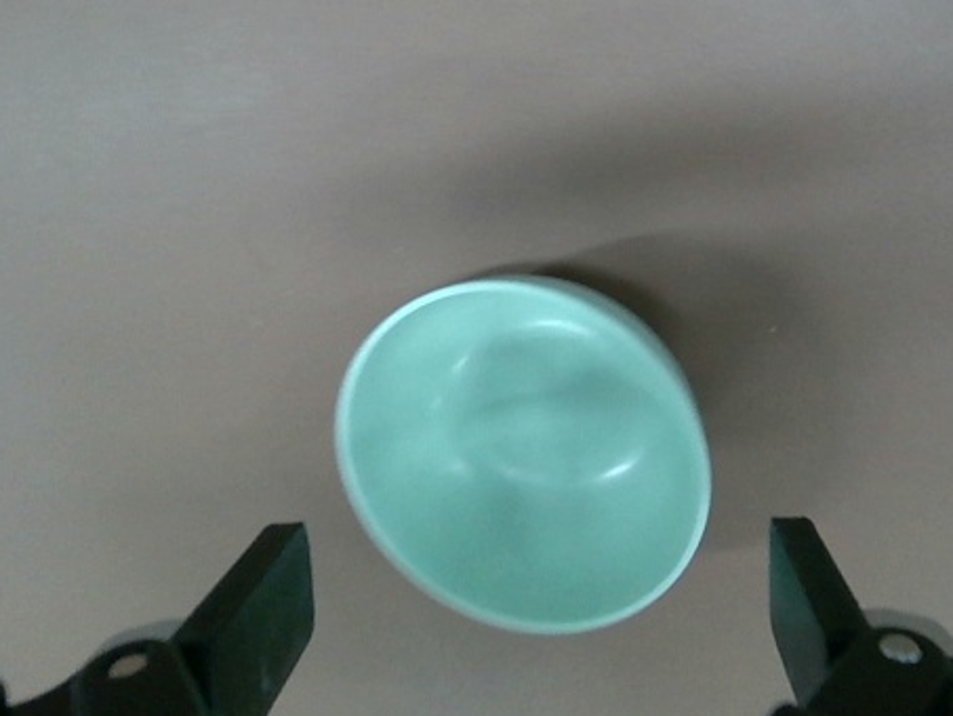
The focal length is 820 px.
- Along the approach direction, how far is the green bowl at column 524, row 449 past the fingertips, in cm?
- 16.0 cm
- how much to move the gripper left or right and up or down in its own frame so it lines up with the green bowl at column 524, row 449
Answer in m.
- Left 0.016 m; down 0.043 m
